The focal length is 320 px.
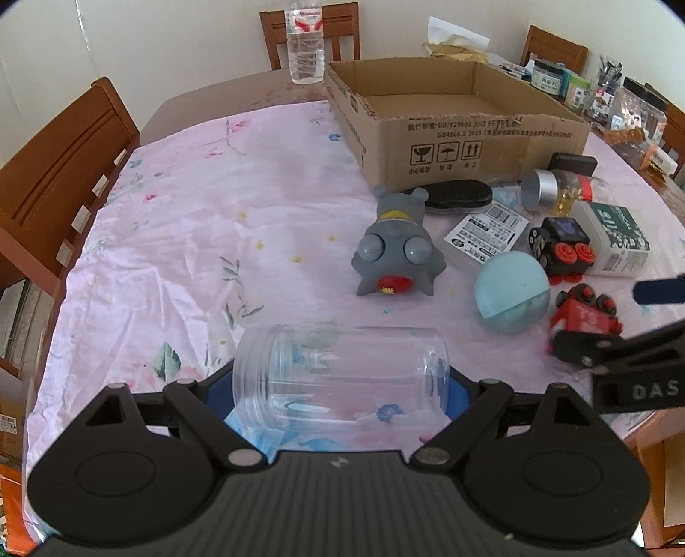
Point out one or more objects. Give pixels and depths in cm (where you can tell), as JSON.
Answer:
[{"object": "open brown cardboard box", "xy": [454, 124], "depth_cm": 21.5}, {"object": "clear water bottle", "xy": [305, 43]}, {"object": "wooden bench", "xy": [68, 151]}, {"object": "pink floral cloth", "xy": [193, 223], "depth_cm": 25.8}, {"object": "grey bulging-eyed rubber toy", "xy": [396, 249], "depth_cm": 18.6}, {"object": "pale blue plastic ball", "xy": [512, 298], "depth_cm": 17.2}]

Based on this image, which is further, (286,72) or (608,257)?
(286,72)

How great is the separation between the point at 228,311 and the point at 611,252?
0.284m

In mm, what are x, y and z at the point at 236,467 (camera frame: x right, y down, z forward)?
(-21, 37, 56)

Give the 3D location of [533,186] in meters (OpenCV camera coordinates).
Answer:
(0.172, -0.090, 0.234)

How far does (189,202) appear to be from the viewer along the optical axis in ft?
0.921

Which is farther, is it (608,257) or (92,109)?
(92,109)

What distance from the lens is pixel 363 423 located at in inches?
4.89

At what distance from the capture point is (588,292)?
15.9 centimetres

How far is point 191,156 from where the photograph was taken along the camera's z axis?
0.345 meters

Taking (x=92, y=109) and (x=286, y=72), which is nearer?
(x=92, y=109)

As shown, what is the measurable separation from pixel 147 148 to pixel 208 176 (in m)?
0.193

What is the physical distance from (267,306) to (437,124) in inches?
7.22

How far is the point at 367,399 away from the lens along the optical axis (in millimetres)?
122

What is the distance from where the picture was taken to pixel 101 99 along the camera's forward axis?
377mm

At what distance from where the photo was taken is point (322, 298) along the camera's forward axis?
0.206 metres

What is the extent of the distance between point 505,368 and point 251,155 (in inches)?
12.55

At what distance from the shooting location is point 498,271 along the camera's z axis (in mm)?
179
